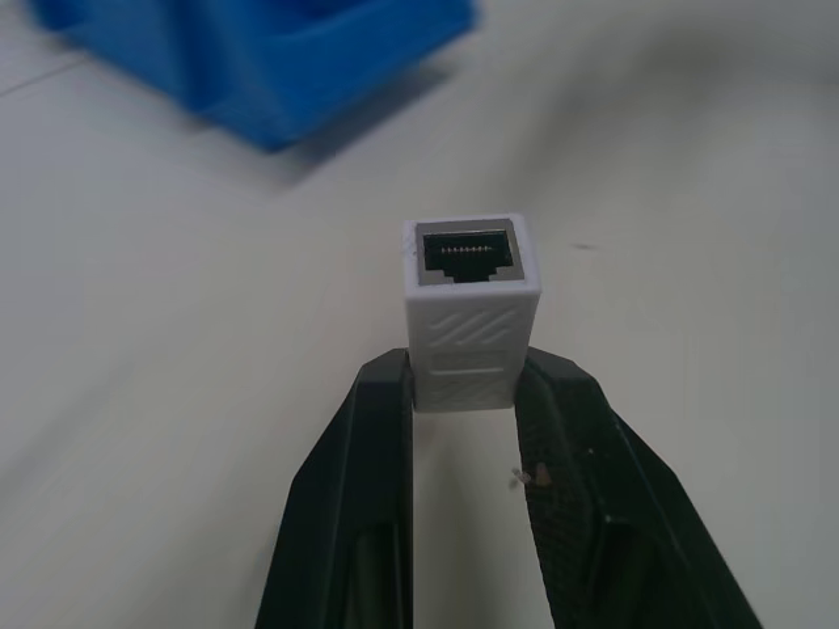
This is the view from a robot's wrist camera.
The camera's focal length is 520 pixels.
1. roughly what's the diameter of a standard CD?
about 12 cm
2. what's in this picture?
A black two-fingered gripper holds a small white block with a network-style socket above a pale surface, with a blurry blue plastic object in the background.
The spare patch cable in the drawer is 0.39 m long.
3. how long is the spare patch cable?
The spare patch cable is 0.39 m long.
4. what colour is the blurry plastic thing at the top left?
It's blue.
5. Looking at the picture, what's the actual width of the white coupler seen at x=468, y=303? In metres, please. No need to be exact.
The span of the white coupler seen at x=468, y=303 from edge to edge is 0.02 m.
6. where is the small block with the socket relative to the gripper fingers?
between their tips
